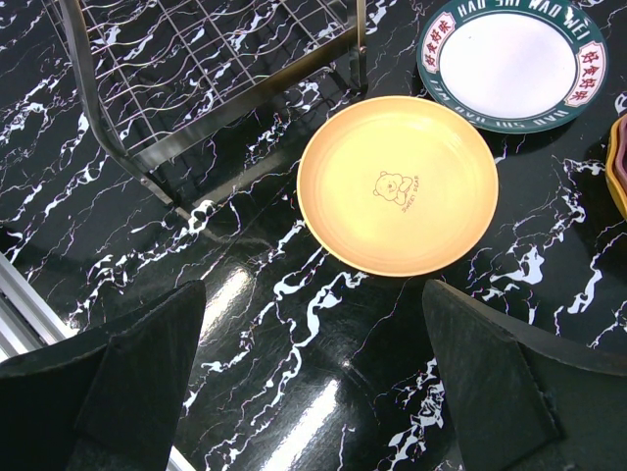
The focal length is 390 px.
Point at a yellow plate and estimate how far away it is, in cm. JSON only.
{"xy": [397, 182], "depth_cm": 40.9}
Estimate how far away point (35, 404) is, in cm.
6.0
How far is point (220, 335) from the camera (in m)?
0.387
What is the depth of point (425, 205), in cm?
39.7
